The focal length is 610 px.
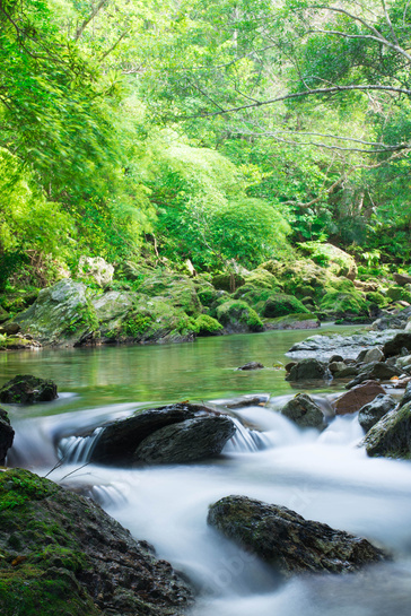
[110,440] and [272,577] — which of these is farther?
[110,440]

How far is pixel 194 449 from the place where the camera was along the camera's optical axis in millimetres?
6026

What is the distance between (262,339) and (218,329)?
3245mm

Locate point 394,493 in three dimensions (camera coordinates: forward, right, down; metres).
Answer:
(5.06, 1.55, 1.53)

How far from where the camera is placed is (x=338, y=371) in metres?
10.7

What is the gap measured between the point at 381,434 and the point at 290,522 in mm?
2583

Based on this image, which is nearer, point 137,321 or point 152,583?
point 152,583

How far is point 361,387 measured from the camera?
8.03m

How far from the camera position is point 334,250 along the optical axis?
32.3m

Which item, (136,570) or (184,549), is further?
(184,549)

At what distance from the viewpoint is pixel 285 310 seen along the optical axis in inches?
1003

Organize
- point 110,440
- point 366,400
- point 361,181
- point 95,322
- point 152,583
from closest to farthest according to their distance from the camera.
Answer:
1. point 152,583
2. point 110,440
3. point 366,400
4. point 95,322
5. point 361,181

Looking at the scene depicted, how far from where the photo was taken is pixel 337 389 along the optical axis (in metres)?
9.37

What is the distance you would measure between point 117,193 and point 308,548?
926 cm

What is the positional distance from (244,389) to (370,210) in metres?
26.3

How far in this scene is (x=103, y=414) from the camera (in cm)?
731

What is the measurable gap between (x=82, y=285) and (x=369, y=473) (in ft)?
47.0

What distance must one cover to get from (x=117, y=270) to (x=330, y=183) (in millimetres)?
17431

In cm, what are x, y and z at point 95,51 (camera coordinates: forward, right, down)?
(1158, -205, -469)

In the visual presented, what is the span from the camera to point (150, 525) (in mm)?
4336

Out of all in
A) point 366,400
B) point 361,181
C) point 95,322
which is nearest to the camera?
point 366,400

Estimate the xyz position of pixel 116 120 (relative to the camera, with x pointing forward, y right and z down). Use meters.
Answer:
(11.06, -1.59, -3.29)

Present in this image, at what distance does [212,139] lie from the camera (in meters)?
29.7
